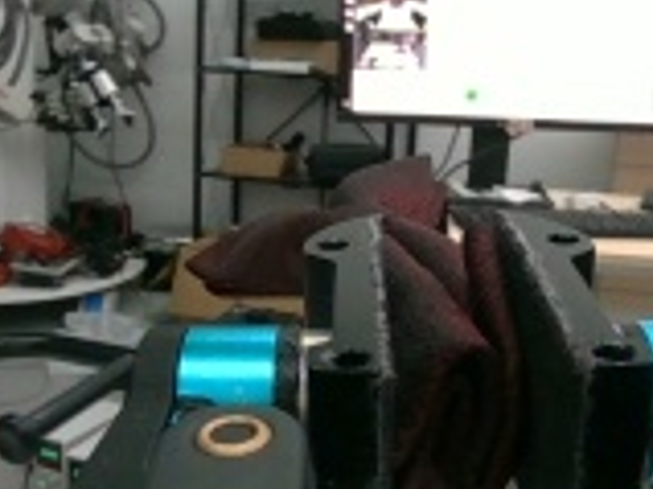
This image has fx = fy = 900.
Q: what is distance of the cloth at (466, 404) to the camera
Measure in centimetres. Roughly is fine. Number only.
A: 10
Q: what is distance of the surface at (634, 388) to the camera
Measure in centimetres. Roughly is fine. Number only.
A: 8
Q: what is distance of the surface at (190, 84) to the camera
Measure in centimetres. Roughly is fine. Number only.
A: 329
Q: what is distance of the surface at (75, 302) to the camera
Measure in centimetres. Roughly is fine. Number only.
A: 286
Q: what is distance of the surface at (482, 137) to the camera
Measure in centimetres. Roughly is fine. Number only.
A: 174
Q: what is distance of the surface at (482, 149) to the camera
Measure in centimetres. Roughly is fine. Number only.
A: 175
